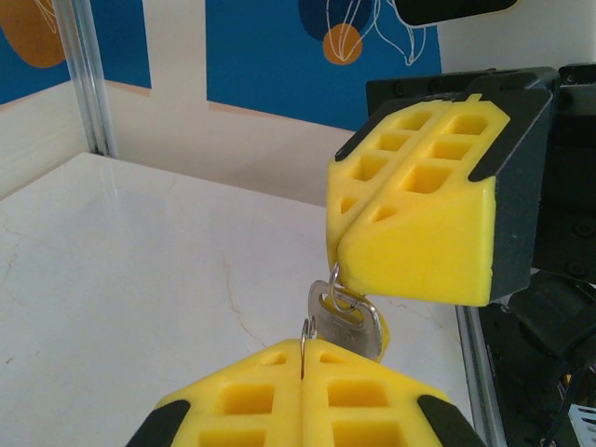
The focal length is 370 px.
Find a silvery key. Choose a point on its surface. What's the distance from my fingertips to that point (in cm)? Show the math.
Where the fingertips would meet: at (304, 359), depth ≈ 9.4 cm
Silvery key: at (361, 327), depth ≈ 9.6 cm
Ahead = object depth − fingertip depth = 9.6 − 9.4 = 0.2 cm
Right of the fingertips ≈ 1.5 cm
Down from the fingertips ≈ -0.8 cm
Total distance = √(ahead² + right² + down²) = √(0.2² + 1.5² + (-0.8)²) = 1.7 cm
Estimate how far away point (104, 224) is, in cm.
55.6
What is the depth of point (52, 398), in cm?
34.7
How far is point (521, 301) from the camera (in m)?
0.377
